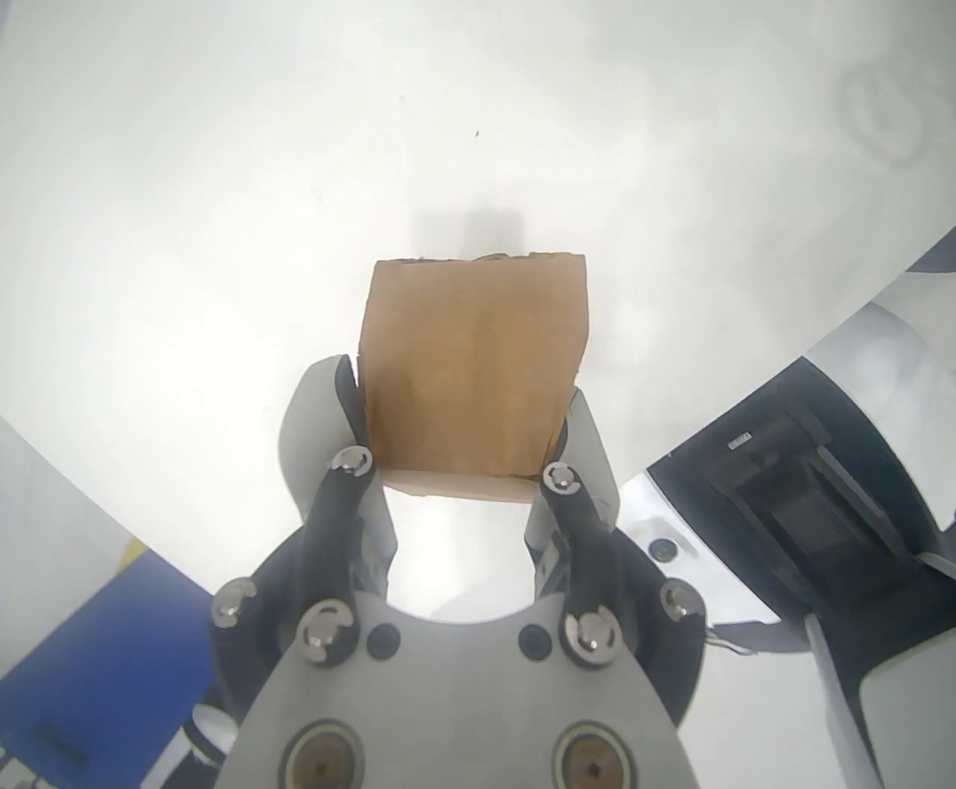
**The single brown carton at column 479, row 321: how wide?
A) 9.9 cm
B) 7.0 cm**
B)

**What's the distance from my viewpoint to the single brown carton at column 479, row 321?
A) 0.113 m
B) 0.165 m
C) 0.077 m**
A)

